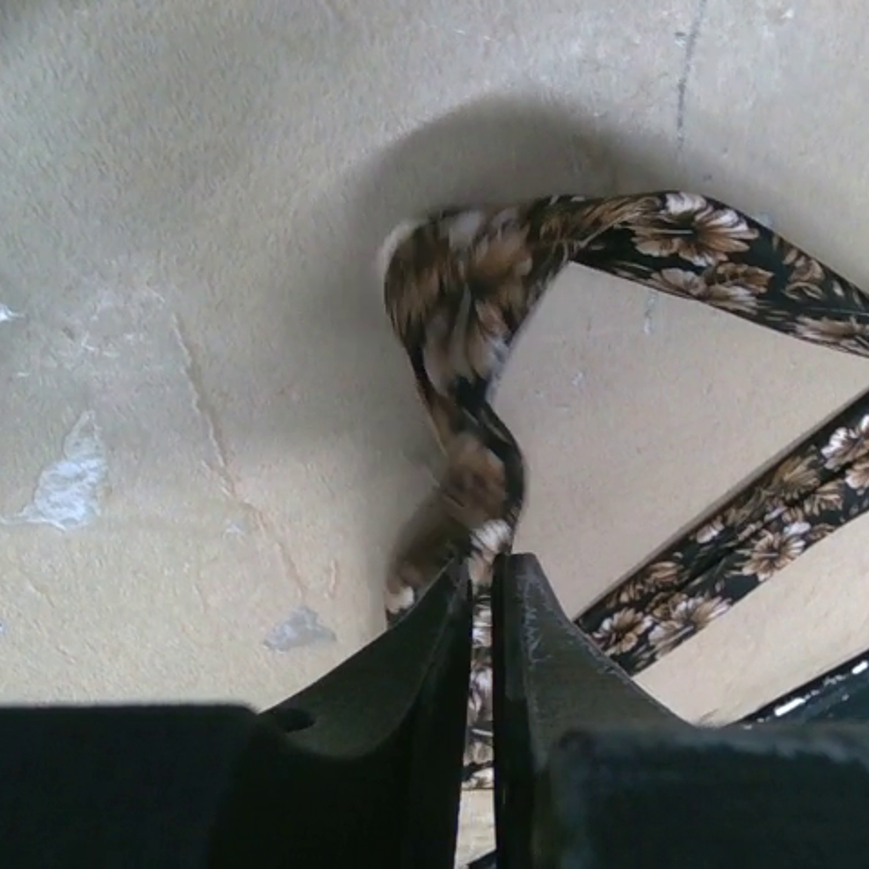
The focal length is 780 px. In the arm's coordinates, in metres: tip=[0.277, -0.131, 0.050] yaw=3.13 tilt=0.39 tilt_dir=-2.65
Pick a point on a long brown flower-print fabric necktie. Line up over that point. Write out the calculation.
Long brown flower-print fabric necktie: pixel (477, 261)
Going straight down, the gripper lands at: (472, 514)
Gap right in the image ≈ 0.006 m
Gap up in the image ≈ 0.051 m
Image right, in the arm's axes = (cos(yaw), sin(yaw)) = (cos(3.13), sin(3.13)) = (-1.000, 0.012)
Image up, in the arm's axes = (-sin(yaw), cos(yaw)) = (-0.012, -1.000)
Move = gap right × image right + gap up × image up = 0.006 × (-1.000, 0.012) + 0.051 × (-0.012, -1.000) = (-0.007, -0.051) m
Goal = tip + move = (0.277, -0.131) + (-0.007, -0.051) = (0.270, -0.182) m
Length of the move = √((-0.007)² + (-0.051)²) = 0.051 m
Lined up before the move (within 0.02 m)? 0.051 ≥ 0.02, so no
